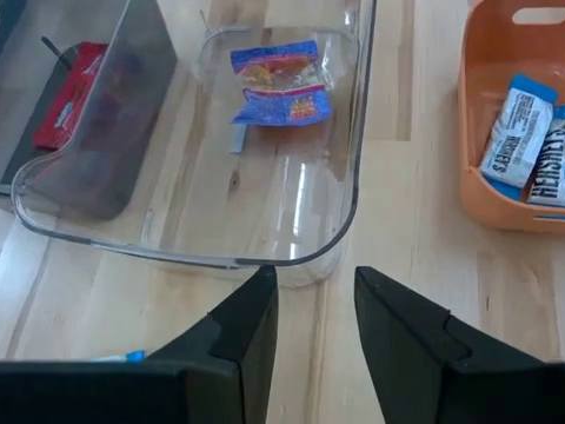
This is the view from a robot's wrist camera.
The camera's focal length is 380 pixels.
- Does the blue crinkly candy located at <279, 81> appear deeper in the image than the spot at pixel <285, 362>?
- Yes.
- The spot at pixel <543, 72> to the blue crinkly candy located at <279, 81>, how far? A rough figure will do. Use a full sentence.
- In the real scene, the spot at pixel <543, 72> and the blue crinkly candy located at <279, 81> are separated by 0.20 metres, point to point.
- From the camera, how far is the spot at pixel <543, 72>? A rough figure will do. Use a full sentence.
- The z-distance from the camera to the spot at pixel <543, 72> is 0.28 metres.
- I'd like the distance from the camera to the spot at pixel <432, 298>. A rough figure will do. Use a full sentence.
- Looking through the camera, the spot at pixel <432, 298> is about 0.24 metres away.
